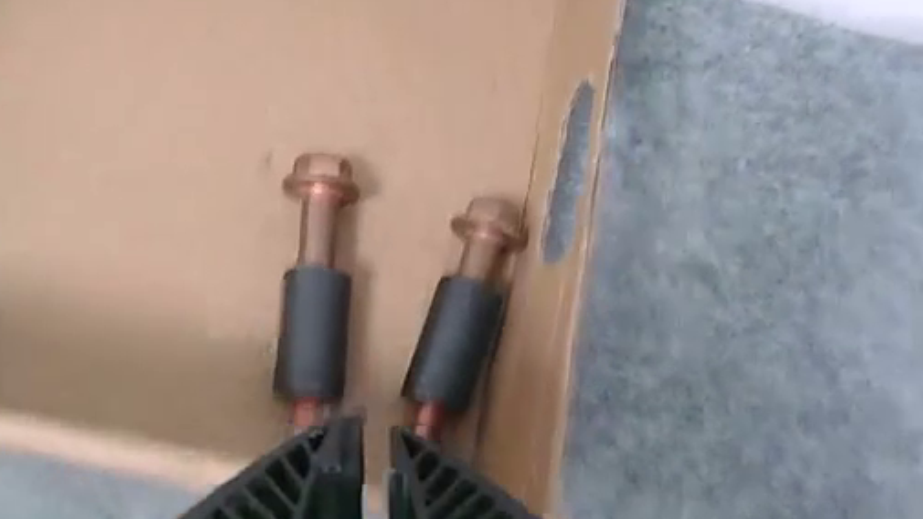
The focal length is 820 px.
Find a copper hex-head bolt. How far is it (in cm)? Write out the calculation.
Location: (320, 181)
Opposite edges: (321, 154), (321, 264)
Span in pixels = 264 − 154 = 110 px
True span ≈ 3.0 cm
Distance = focal length × true span ÷ span in pixels = 820 × 3.0 ÷ 110 = 22.4 cm
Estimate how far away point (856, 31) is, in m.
0.266
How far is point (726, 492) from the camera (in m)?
0.224
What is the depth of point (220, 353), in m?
0.218
